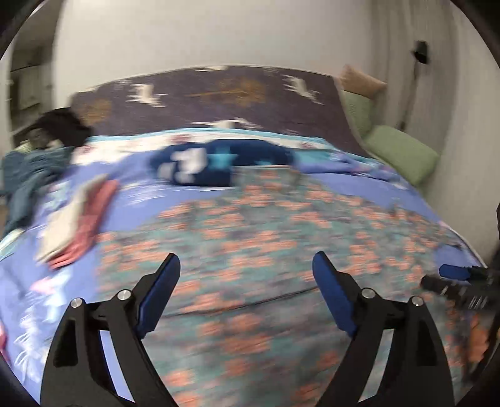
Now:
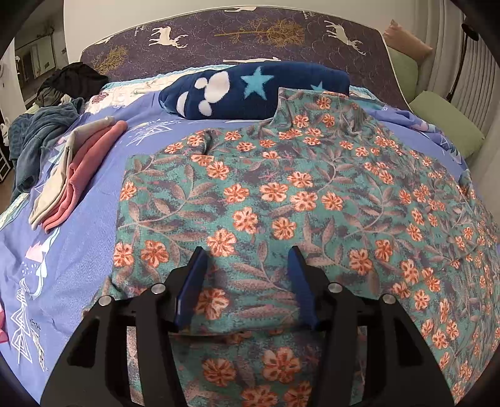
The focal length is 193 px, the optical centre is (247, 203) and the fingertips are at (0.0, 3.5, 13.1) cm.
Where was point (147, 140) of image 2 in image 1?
[144, 204]
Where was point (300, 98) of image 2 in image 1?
[252, 173]
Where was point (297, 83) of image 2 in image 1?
[254, 157]
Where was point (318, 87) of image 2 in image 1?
[268, 161]
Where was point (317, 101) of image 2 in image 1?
[265, 173]
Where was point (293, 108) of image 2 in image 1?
[247, 181]
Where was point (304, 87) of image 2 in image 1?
[255, 162]
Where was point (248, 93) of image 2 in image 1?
[217, 167]
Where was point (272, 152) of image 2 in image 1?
[230, 215]
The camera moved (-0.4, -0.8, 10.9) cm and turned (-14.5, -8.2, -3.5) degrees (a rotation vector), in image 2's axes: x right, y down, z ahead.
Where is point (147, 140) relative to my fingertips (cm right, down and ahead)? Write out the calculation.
In image 1: (144, 204)
Lens distortion: large, but it has little effect on this depth
Without the rotation = (144, 204) rotated by (14.5, 8.2, 3.5) degrees = (176, 150)
Shift in x = 176 − 147 = 29 px
Pixels from centre = 176 − 247 = -71 px
Depth = (focal length × move right − pixels from centre × move ahead) ÷ shift = (193 × (-0.4) − (-71) × 10.9) ÷ 29 = (-77.2 − (-773.9)) ÷ 29 = 696.7 ÷ 29 = 24.0 cm
Right of the camera ≈ -14.5 cm
Down from the camera ≈ -9.1 cm
From the fingertips = (right, down, depth) − fingertips = (-14.5, -9.1, 24.0) − (0.0, 3.5, 13.1) = (-14.5, -12.6, 10.9) cm
Between the fingers? no
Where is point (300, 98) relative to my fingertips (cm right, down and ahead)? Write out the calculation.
In image 1: (252, 173)
Lens distortion: too large to triangulate
Depth by eye ≈ 20.6 cm
Right of the camera ≈ 6.5 cm
Down from the camera ≈ -12.9 cm
From the fingertips = (right, down, depth) − fingertips = (6.5, -12.9, 20.6) − (0.0, 3.5, 13.1) = (6.5, -16.4, 7.5) cm
Between the fingers? no
